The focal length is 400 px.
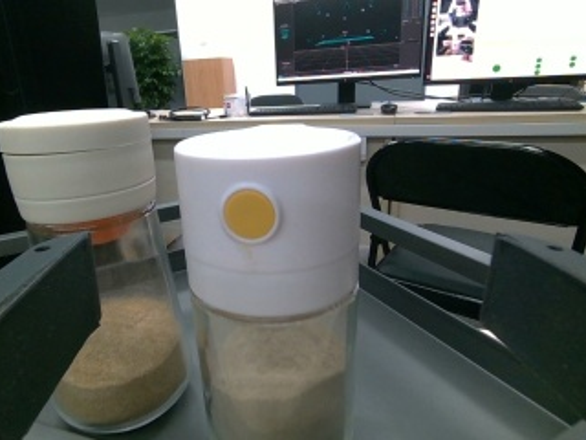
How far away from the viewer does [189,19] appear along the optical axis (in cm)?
330.7

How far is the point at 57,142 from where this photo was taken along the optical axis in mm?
151

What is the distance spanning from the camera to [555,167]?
0.79 meters

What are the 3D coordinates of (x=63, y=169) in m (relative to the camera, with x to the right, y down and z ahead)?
(-0.093, -0.021, 0.153)

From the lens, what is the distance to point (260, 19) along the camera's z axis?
3167mm

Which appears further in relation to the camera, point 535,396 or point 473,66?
point 473,66

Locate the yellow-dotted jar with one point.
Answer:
(270, 275)

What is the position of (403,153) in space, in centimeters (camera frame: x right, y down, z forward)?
(25.4, -15.5, 95.4)

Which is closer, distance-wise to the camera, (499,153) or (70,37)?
(499,153)

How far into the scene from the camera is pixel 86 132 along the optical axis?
157 millimetres

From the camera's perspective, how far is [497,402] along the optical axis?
23.3 centimetres

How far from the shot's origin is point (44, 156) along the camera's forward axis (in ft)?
0.49

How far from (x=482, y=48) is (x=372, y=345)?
162.4 cm

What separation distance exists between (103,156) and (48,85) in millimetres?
1390

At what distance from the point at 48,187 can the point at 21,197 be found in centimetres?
1.7

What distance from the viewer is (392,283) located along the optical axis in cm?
30.8

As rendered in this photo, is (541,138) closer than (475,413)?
No

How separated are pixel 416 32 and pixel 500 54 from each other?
1.059 ft
